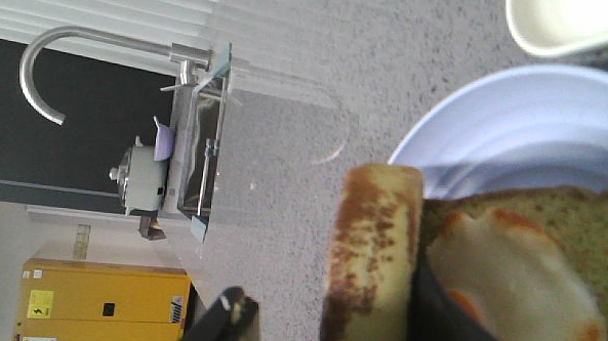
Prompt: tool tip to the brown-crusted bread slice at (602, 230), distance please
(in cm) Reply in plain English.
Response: From the end effector fingertips to the brown-crusted bread slice at (602, 230) it is 8.5 centimeters.

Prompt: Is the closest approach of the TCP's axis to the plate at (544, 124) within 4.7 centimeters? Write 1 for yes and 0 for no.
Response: 0

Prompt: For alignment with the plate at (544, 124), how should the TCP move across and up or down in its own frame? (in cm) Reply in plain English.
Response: The in-plane displacement from the gripper axis to the plate at (544, 124) amounts to 8.1 centimeters right and 2.5 centimeters up.

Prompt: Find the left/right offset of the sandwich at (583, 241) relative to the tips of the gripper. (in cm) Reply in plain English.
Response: Relative to the jaws, the side-to-side position of the sandwich at (583, 241) is 7.5 centimeters right.

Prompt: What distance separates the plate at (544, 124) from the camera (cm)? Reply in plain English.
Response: From the lens, the plate at (544, 124) is about 19.1 centimeters away.

